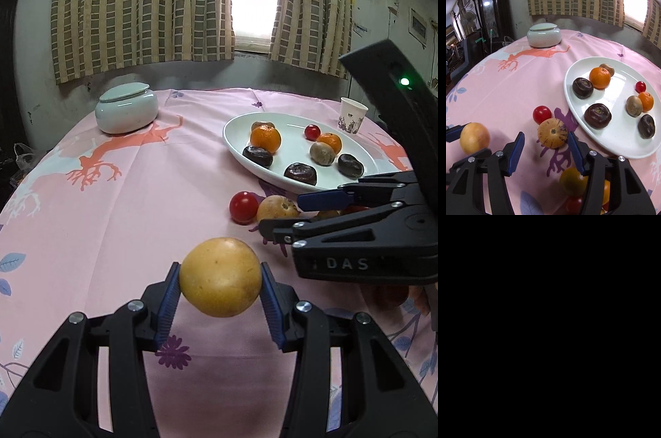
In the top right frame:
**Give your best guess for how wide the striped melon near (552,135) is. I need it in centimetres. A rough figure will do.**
That'd be about 4 cm.

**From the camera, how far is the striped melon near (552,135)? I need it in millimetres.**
124 mm from the camera.

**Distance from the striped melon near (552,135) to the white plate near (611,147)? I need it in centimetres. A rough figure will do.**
Around 8 cm.

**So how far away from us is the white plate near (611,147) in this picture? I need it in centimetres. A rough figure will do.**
About 10 cm from the camera.

